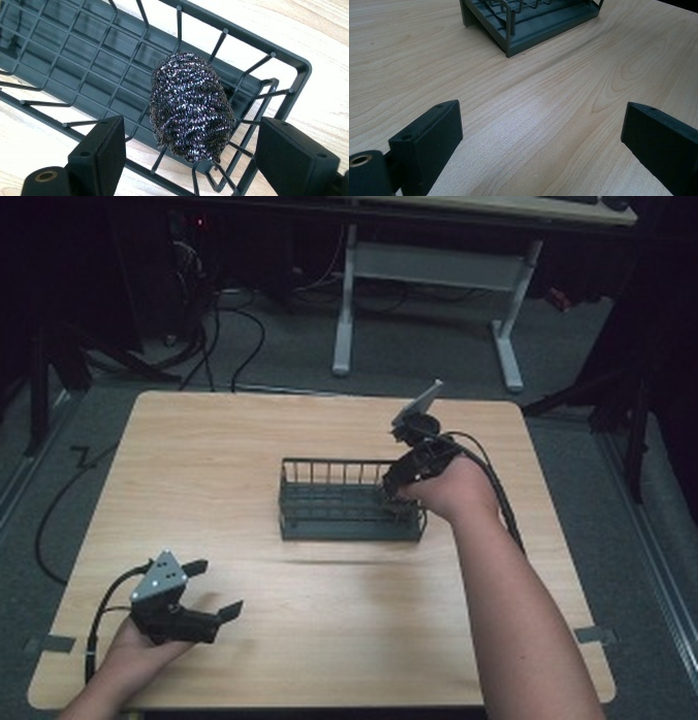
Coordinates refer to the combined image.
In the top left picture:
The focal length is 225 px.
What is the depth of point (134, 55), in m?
0.18
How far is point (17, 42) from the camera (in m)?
0.20
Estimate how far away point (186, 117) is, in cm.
12.3
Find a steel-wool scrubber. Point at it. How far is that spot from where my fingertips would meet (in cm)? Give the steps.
Where the fingertips would meet: at (189, 136), depth ≈ 11.2 cm
Steel-wool scrubber: at (191, 109), depth ≈ 12.3 cm
Forward = object depth − fingertip depth = 12.3 − 11.2 = 1.1 cm
Right of the fingertips ≈ 0.2 cm
Down from the fingertips ≈ -1.4 cm
Distance = √(forward² + right² + down²) = √(1.1² + 0.2² + (-1.4)²) = 1.8 cm
